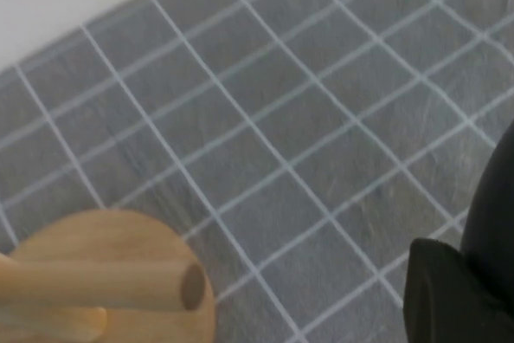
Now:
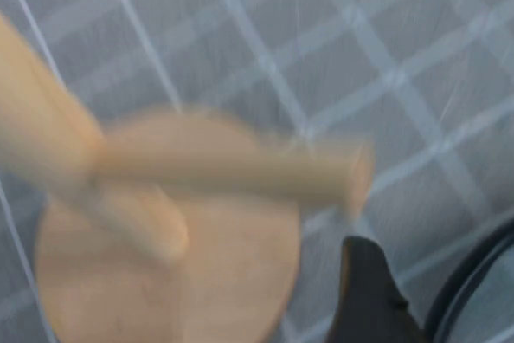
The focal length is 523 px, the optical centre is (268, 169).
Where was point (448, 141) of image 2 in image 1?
[334, 216]
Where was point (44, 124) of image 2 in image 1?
out of view
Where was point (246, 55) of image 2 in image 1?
[159, 153]
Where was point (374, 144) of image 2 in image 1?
[273, 223]
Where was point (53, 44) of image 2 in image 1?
out of view
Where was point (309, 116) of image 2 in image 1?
[217, 203]
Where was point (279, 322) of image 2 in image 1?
out of view
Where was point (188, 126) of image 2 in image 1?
[108, 223]
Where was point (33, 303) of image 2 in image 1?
out of view
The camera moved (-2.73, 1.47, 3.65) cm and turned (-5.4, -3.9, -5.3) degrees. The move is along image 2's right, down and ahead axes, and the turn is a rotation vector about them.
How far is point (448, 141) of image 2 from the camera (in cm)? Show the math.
In image 1: (334, 216)
Lens distortion: small
Corrected for the turn = (334, 216) rotated by (5.4, 3.9, 5.3) degrees = (368, 174)
Disparity in x = 368 - 448 = -80 px
Pixels from centre = 368 - 268 = 100 px
Depth = (focal length * move right - pixels from centre * move ahead) / disparity = (523 * (-2.73) - 100 * 3.65) / (-80) = (-1427.79 - 365) / (-80) = -1792.79 / (-80) = 22.4 cm
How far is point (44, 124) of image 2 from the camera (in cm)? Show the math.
In image 1: out of view, so can't triangulate
Estimated depth: about 10.7 cm
